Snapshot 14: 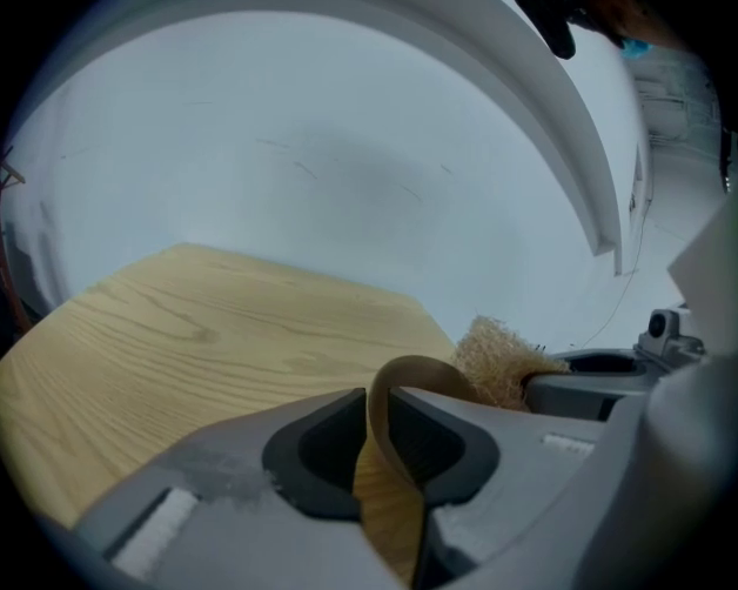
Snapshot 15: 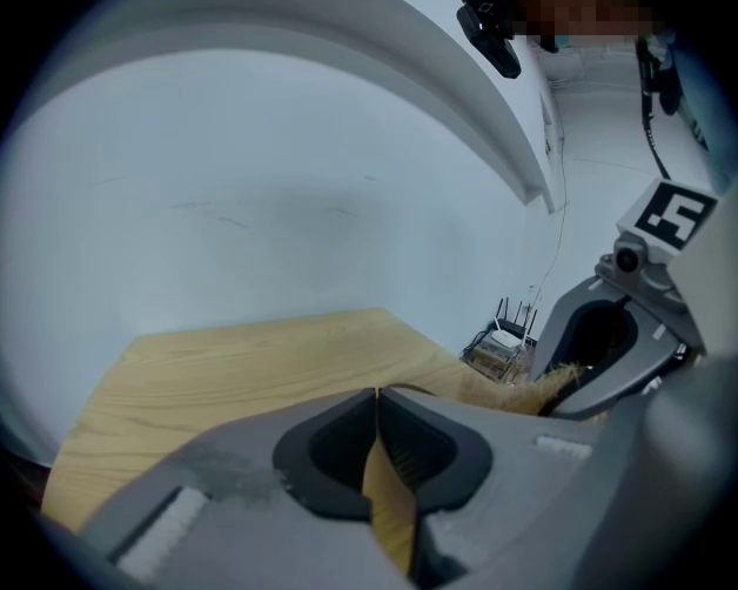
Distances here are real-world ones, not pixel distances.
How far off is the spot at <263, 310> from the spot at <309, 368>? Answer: 7.0 inches.
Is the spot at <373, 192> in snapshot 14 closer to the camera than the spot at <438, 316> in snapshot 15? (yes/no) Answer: Yes.
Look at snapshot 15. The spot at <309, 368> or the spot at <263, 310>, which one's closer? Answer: The spot at <309, 368>.
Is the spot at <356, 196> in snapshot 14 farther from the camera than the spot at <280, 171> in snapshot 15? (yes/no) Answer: Yes.
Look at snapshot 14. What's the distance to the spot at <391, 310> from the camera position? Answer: 13.8 inches.
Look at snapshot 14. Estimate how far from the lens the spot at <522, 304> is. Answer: 23.7 inches.
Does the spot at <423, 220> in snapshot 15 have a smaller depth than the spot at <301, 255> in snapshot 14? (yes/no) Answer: No.
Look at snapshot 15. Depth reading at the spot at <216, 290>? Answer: 10.7 inches.
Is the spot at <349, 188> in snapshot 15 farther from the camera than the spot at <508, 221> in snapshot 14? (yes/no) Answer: No.
